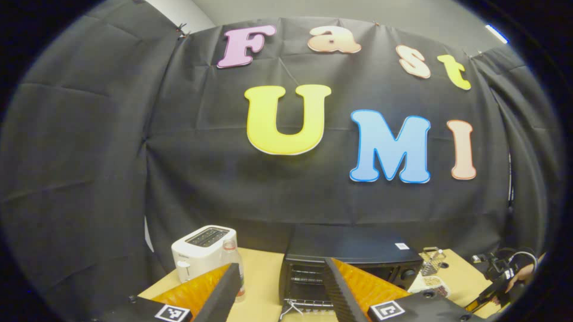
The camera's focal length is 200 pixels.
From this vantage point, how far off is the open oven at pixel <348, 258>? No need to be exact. About 36 centimetres from the camera.
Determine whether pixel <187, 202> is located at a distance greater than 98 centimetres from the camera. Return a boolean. False
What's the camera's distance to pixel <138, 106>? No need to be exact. About 65 centimetres.
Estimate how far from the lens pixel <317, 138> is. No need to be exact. 72 centimetres or so.
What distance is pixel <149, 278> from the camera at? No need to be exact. Around 61 centimetres.
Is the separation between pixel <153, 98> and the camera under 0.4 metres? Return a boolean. False
